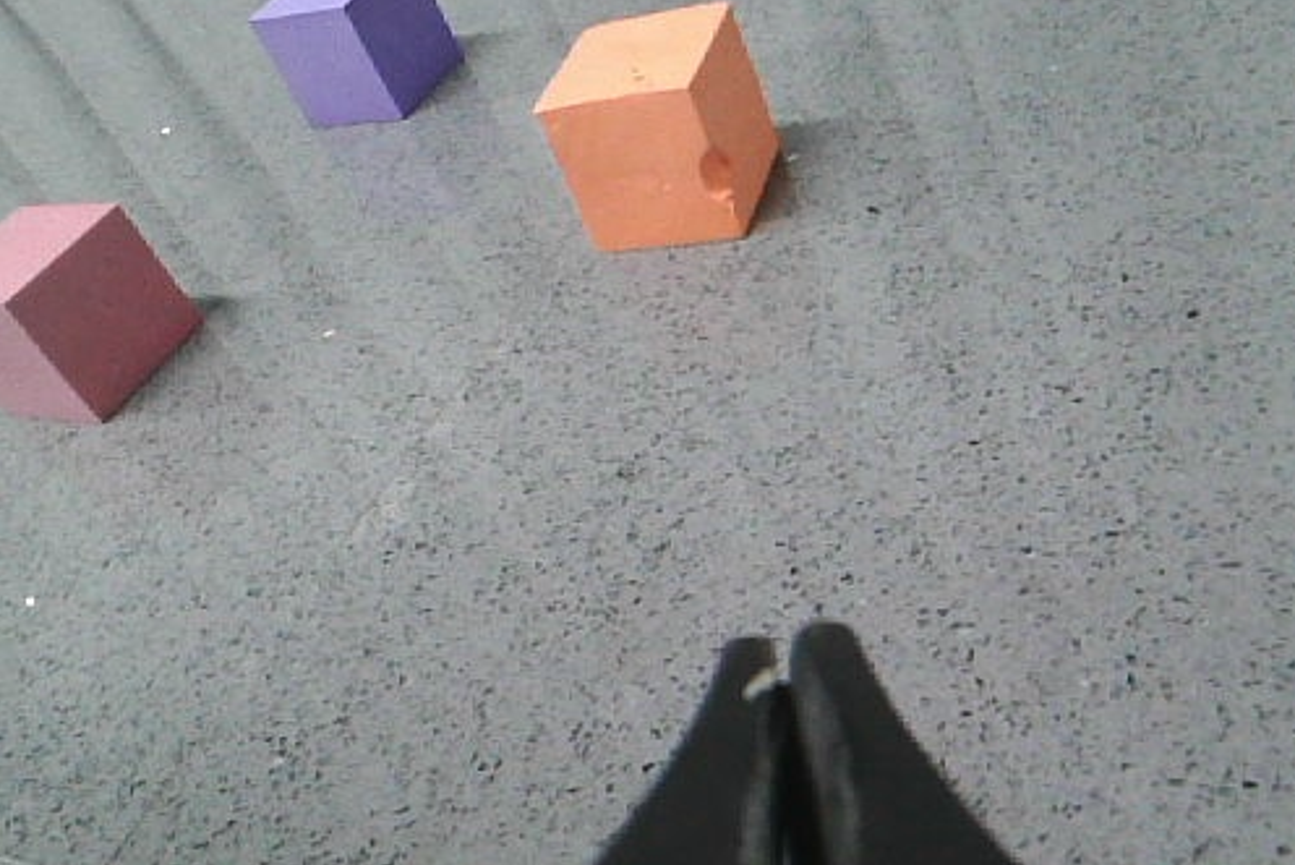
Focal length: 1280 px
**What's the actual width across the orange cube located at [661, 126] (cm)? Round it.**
8 cm

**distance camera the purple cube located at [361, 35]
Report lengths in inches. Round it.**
23 in

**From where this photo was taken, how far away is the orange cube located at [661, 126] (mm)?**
432 mm

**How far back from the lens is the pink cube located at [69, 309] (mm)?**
470 mm

